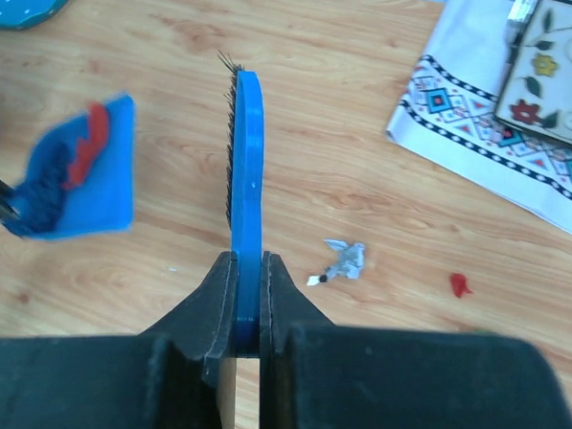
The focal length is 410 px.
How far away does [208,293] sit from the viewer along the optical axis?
100 mm

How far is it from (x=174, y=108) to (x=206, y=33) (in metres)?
0.14

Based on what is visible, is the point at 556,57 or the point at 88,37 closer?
the point at 556,57

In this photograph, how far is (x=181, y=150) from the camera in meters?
0.56

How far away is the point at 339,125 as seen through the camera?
22.32 inches

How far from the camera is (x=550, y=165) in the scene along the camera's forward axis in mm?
543

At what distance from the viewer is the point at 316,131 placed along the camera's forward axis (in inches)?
22.22

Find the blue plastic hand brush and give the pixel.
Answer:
(247, 162)

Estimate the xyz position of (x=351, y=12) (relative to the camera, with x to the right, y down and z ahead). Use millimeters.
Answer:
(95, -300, 621)

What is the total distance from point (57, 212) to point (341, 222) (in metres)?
0.33

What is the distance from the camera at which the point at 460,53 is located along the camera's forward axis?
1.928ft

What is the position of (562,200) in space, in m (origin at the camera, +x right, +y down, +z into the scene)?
(0.337, -0.017, 0.533)

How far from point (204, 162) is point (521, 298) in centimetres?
42.2

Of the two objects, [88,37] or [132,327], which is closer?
[132,327]

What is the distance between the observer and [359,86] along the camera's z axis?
58.5 cm

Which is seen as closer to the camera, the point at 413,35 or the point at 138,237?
the point at 138,237

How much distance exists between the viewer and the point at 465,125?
0.56 m

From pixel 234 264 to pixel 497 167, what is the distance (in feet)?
1.68
